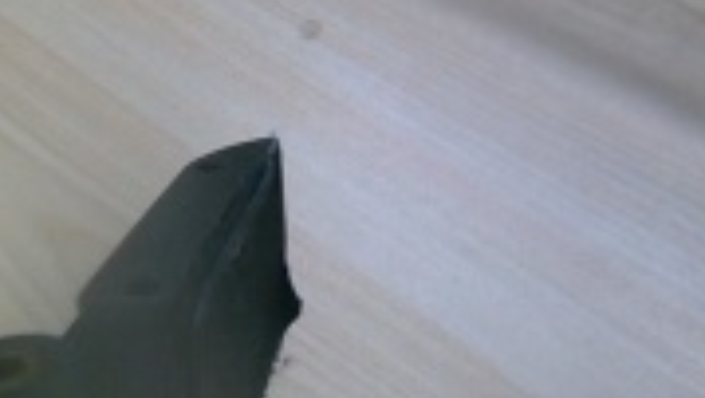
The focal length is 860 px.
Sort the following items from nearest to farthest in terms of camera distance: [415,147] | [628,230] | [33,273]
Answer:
[628,230]
[415,147]
[33,273]

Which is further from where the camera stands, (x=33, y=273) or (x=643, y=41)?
(x=33, y=273)

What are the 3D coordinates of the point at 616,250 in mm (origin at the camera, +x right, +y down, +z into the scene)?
(53, 10, 168)

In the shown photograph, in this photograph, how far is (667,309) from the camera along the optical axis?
0.16m

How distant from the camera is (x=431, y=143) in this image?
0.634 ft

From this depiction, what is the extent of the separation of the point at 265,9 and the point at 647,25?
9.9 centimetres

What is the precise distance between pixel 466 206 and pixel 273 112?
0.188ft

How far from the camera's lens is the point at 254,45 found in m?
0.23

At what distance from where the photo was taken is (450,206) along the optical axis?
7.29 inches

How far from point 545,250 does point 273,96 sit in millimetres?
81

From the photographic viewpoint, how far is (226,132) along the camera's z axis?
21.6 cm

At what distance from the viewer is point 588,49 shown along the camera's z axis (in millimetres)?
188

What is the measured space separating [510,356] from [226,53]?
0.364 ft

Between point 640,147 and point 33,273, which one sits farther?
point 33,273

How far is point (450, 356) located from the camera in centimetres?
17.2

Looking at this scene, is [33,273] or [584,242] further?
[33,273]

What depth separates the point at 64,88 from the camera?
24.3cm

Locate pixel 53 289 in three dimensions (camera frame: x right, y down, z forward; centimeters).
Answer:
(-7.0, 2.1, 21.6)

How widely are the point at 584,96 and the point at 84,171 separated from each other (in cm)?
12.8

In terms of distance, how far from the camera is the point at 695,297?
158 mm

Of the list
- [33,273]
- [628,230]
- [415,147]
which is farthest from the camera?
[33,273]

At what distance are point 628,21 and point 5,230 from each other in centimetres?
16.3

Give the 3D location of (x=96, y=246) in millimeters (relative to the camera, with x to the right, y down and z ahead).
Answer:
(-61, 11, 216)
